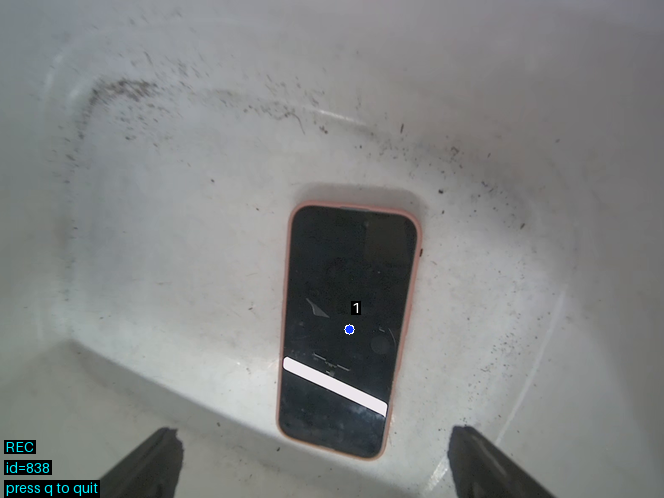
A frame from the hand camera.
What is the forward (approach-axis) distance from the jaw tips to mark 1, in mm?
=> Around 79 mm.
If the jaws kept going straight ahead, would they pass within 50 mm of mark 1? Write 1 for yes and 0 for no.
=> 1
